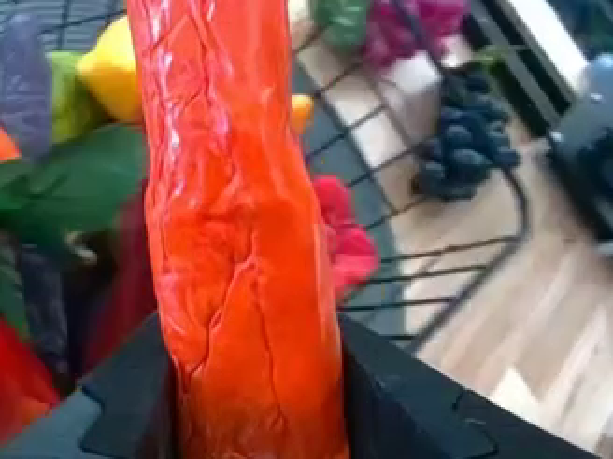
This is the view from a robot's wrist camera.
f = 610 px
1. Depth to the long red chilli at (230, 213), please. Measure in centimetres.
8.1 centimetres or so.
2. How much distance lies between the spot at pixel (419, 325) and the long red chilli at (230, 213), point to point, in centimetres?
Close to 34.0 centimetres.
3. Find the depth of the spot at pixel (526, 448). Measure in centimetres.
About 6.5 centimetres from the camera.
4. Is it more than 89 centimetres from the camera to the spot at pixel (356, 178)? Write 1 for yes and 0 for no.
0
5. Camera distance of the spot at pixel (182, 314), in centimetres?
Close to 8.1 centimetres.
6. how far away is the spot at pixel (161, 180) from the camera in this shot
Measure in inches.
The depth is 3.3 inches.
